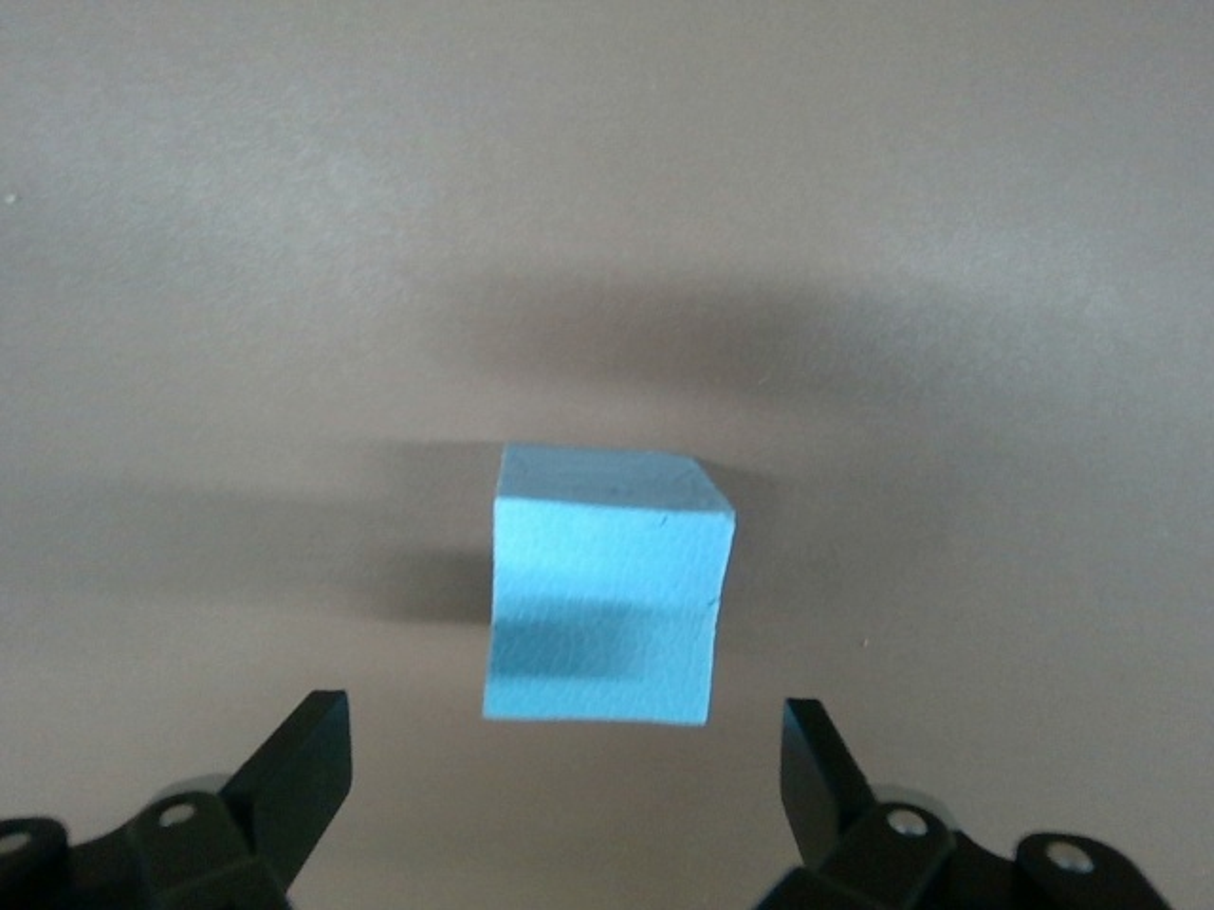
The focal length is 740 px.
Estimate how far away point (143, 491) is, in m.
0.22
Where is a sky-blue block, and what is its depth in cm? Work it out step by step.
Position in the image: (613, 541)
Opposite edges: (494, 580), (720, 592)
Apparent size = √((720 − 494)² + (592 − 580)²) = 226 px
Real size ≈ 5.6 cm
Depth = focal length × real size ÷ apparent size = 740 × 5.6 ÷ 226 = 18.3 cm
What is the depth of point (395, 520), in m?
0.23
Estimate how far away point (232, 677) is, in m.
0.24
